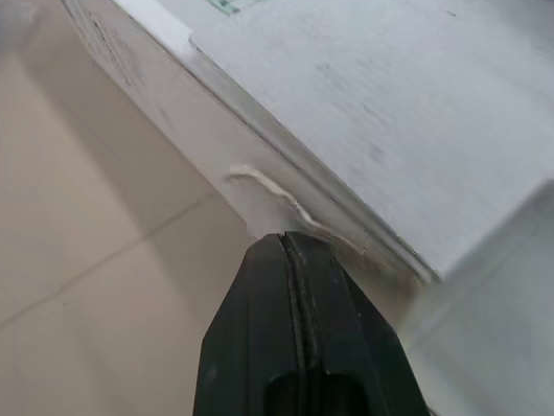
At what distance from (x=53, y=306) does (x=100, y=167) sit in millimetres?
74

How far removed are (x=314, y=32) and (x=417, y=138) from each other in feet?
0.131

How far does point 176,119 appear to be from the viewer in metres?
0.157

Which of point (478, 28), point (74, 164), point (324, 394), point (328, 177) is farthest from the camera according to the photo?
point (74, 164)

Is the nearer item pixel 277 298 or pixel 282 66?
pixel 277 298

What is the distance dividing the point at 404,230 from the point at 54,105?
235mm

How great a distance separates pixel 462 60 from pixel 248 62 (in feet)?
0.170

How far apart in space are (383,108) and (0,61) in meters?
0.283

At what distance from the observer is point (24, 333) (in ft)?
0.538

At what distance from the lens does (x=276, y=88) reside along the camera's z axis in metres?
0.091

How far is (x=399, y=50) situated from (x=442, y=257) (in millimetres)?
57

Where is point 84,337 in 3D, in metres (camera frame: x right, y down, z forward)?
(-0.077, 0.052, 0.161)

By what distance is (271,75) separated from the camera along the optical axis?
9.3cm

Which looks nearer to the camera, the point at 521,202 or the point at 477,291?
the point at 521,202

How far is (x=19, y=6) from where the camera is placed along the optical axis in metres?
0.303

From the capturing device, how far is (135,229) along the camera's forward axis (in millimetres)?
187

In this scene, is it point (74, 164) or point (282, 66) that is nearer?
point (282, 66)

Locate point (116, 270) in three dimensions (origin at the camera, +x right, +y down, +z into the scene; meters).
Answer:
(-0.070, 0.027, 0.176)

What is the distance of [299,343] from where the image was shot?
62 millimetres

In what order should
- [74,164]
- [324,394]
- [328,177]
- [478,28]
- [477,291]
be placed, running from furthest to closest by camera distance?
[74,164] → [477,291] → [478,28] → [328,177] → [324,394]

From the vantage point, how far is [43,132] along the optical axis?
0.747ft

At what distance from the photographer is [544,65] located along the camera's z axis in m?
0.100

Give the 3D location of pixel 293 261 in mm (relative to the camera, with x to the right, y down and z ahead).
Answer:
(3, 10, 80)
